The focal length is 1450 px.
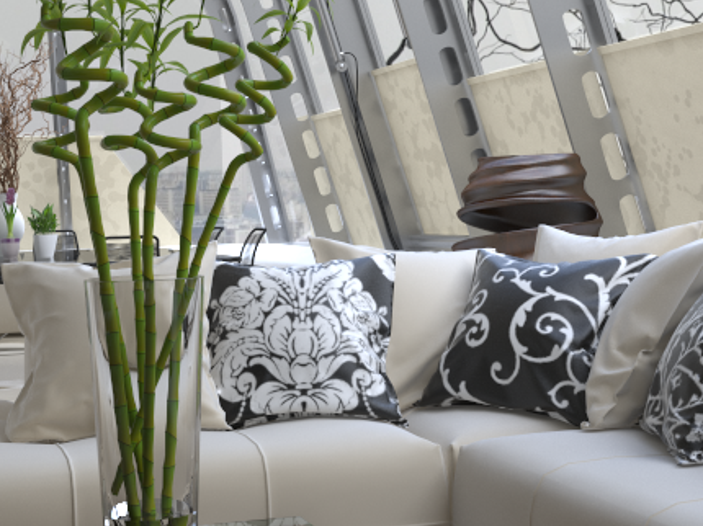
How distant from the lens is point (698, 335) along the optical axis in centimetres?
321

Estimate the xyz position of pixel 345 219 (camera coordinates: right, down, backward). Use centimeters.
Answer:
(-4, -33, -1103)

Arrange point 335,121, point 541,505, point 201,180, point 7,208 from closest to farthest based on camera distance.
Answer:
1. point 541,505
2. point 7,208
3. point 335,121
4. point 201,180

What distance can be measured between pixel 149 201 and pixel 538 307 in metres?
1.78

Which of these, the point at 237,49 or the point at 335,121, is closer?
the point at 237,49

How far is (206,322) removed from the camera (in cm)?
393

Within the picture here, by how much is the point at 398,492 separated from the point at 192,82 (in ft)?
4.80

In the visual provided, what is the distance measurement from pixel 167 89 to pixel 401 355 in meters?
8.77

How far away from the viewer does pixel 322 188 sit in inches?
445

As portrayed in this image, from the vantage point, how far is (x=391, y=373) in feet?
13.4

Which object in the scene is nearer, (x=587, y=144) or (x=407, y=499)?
(x=407, y=499)

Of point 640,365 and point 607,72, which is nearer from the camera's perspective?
point 640,365

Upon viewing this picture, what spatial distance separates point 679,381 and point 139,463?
1345 mm

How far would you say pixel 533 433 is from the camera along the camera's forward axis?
11.7 ft

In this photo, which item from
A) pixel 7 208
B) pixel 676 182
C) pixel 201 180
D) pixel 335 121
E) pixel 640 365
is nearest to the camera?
pixel 640 365

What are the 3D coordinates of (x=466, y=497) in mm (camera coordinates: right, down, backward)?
(275, 559, -3531)

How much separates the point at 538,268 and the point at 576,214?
2.01 m

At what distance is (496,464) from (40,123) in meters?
9.75

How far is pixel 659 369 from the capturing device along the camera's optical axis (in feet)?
11.1

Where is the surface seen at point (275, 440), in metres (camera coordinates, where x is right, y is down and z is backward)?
(-0.19, 0.44, -3.61)

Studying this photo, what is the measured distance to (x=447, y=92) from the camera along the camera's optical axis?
315 inches

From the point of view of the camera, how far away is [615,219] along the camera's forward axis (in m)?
6.64

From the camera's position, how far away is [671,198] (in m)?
6.43
